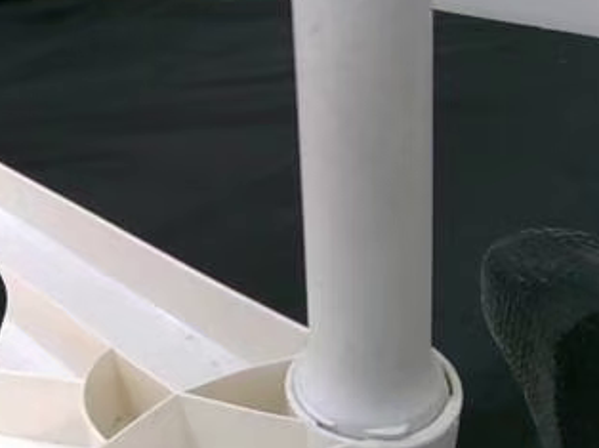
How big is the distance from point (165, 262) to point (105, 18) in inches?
20.35

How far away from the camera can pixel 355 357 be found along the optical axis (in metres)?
0.239

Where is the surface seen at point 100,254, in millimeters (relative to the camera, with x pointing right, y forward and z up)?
(-94, 360, -15)

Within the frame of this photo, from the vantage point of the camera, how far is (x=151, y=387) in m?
0.267

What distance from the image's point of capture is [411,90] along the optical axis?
0.208m

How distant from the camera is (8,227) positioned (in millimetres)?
405

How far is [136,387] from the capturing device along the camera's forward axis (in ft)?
0.896

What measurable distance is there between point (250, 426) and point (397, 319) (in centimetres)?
5.8

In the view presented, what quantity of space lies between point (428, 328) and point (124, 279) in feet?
0.513

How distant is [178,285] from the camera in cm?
32.0

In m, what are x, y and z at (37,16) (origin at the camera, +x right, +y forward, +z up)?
(-0.278, 0.787, 0.220)

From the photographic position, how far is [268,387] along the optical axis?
26.9 centimetres

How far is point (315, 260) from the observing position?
0.234 metres

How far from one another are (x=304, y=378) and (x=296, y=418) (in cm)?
1.2

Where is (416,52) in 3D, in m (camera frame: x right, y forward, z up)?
(0.030, 0.205, 0.045)

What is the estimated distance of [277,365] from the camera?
26.9cm
